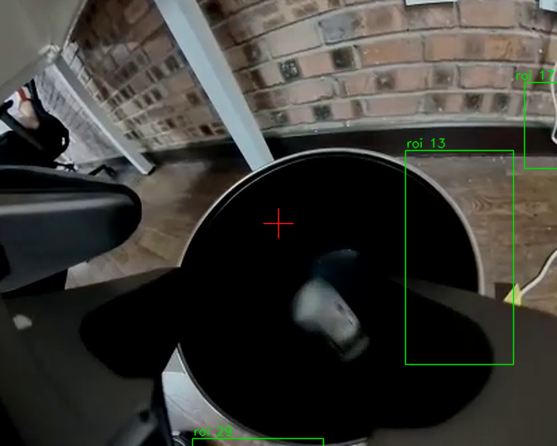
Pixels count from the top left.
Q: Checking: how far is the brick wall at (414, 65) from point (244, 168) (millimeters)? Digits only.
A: 502
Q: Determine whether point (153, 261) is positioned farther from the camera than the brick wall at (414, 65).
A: yes
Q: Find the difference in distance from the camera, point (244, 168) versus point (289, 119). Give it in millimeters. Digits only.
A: 153
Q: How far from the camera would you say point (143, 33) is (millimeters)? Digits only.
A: 310
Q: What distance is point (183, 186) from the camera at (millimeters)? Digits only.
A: 678
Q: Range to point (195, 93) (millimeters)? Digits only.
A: 450
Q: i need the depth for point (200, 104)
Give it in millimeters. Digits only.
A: 478
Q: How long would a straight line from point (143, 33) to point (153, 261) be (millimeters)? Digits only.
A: 631
